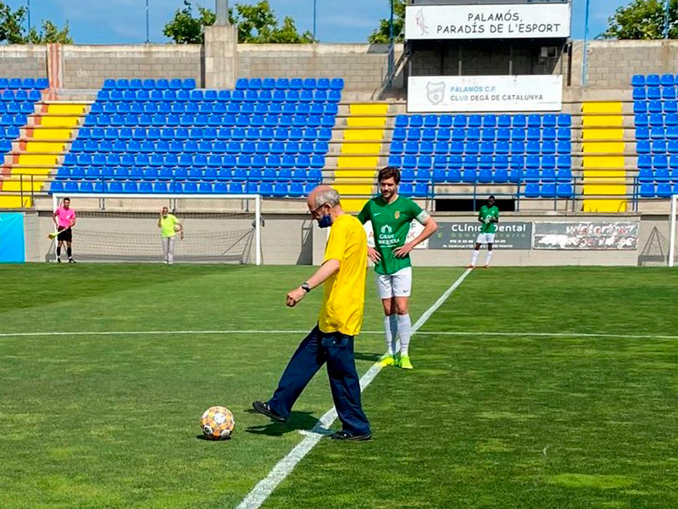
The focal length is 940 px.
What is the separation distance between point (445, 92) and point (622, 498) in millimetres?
32604

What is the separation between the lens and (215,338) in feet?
43.1

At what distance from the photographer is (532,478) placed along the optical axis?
638cm

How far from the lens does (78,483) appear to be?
6258mm

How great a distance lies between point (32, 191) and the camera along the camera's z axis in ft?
108

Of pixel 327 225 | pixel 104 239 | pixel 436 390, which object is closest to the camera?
pixel 327 225

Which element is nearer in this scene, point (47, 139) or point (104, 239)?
point (104, 239)

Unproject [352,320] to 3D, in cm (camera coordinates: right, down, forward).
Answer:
(10, 50, 719)

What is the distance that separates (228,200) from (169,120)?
22.4 ft

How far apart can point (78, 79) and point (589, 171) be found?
22889mm

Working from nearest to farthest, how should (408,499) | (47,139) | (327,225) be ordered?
1. (408,499)
2. (327,225)
3. (47,139)

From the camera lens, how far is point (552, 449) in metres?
7.17

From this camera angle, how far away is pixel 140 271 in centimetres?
2594

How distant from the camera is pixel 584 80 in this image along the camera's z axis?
38719 mm

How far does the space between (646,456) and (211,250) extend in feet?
84.1

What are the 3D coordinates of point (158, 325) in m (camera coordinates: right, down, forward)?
(-2.81, 1.10, 14.59)

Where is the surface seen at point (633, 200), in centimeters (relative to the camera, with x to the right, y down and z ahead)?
(953, -174, 3028)

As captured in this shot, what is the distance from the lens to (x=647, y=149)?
3478 cm

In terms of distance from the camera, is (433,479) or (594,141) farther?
(594,141)

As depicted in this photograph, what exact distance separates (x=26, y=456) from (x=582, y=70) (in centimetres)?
3530

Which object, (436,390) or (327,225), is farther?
(436,390)

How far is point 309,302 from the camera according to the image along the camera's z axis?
18156 mm

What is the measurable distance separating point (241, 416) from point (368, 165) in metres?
27.7
